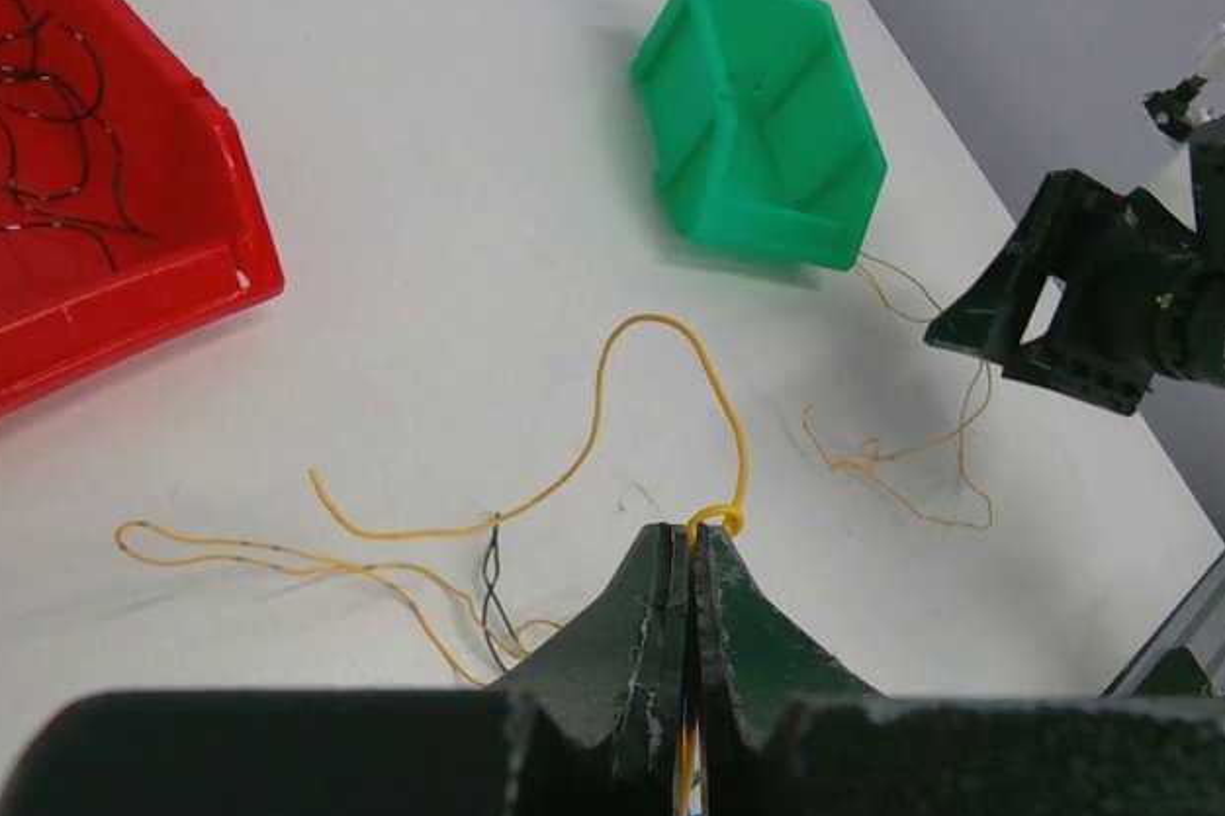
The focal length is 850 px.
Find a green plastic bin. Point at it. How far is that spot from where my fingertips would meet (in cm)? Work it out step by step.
Where the fingertips would meet: at (693, 546), depth ≈ 14.9 cm
Green plastic bin: at (768, 147), depth ≈ 58.5 cm
Ahead = object depth - fingertip depth = 58.5 - 14.9 = 43.6 cm
Right of the fingertips ≈ 4.7 cm
Down from the fingertips ≈ -22.1 cm
Total distance = √(ahead² + right² + down²) = √(43.6² + 4.7² + (-22.1)²) = 49.1 cm
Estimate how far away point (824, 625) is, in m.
0.438
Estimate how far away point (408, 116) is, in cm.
44.2
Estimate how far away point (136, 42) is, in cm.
29.1
